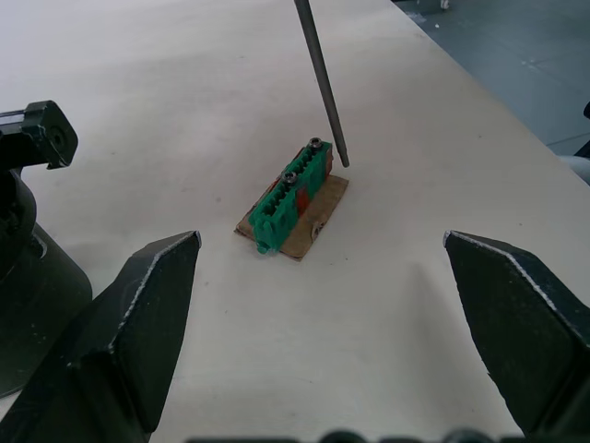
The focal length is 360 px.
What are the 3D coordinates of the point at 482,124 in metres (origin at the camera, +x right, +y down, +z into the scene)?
(0.080, -0.041, 0.152)

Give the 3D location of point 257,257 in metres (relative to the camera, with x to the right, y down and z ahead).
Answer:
(-0.012, 0.012, 0.123)

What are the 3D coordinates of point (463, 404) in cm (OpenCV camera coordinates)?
(4.1, 4.5, 8.7)

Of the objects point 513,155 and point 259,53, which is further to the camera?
point 259,53

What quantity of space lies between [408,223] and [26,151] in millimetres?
109

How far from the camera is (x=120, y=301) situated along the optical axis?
6.3 centimetres

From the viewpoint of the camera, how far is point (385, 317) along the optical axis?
0.104 m

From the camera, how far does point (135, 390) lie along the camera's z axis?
0.060 meters

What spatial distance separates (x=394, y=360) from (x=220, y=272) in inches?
2.35

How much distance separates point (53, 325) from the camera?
9.8cm

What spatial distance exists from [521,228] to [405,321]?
0.052 metres

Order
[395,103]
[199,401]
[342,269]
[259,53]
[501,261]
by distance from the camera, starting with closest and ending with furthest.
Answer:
[501,261] → [199,401] → [342,269] → [395,103] → [259,53]

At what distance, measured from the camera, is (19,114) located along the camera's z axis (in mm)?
77

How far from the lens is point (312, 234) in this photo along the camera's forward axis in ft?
0.409

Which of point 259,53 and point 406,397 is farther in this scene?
point 259,53

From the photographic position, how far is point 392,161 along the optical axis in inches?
5.69

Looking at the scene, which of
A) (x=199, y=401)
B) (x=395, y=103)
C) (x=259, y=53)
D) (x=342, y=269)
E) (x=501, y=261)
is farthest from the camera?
(x=259, y=53)

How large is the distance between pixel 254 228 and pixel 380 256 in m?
0.041

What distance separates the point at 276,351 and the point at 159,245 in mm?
44

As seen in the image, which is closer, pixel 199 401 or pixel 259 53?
pixel 199 401

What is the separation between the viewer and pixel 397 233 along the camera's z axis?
0.122 metres

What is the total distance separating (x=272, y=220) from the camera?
0.372 feet

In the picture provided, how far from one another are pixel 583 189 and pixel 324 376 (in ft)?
0.361
